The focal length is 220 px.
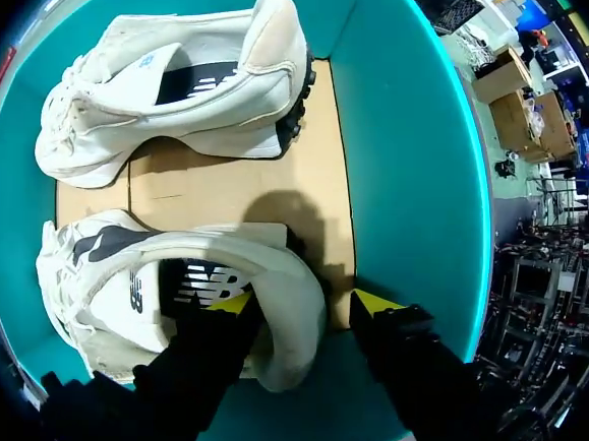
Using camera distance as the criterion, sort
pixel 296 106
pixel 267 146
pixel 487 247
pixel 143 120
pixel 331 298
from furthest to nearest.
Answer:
pixel 331 298 > pixel 267 146 > pixel 296 106 > pixel 143 120 > pixel 487 247

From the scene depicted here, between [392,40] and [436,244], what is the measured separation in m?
0.12

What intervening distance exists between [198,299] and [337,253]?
0.12 m

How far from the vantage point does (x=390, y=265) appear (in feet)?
0.44

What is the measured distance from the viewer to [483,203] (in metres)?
0.06

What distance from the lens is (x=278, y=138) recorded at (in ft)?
0.52

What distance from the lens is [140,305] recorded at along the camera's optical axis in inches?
3.42

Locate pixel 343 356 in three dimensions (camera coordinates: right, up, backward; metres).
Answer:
(0.038, -0.110, -0.146)

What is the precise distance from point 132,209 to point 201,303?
116 millimetres

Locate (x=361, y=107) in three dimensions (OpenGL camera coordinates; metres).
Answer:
(0.051, 0.088, -0.145)

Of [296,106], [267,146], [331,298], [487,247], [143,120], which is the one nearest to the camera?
[487,247]

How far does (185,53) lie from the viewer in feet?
0.36

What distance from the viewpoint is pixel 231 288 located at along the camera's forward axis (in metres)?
0.14

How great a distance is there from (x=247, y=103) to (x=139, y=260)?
9.6 cm

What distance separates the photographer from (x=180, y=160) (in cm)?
17.0

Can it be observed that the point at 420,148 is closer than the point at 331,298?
Yes

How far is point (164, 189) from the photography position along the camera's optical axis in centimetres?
16.9

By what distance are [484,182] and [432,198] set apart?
30 mm

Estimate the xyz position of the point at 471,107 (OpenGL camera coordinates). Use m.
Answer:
(0.300, 0.192, -0.235)

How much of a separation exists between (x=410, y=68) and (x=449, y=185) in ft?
0.22

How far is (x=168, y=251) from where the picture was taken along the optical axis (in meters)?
0.09

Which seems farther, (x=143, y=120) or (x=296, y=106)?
(x=296, y=106)

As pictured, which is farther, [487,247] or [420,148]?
[420,148]
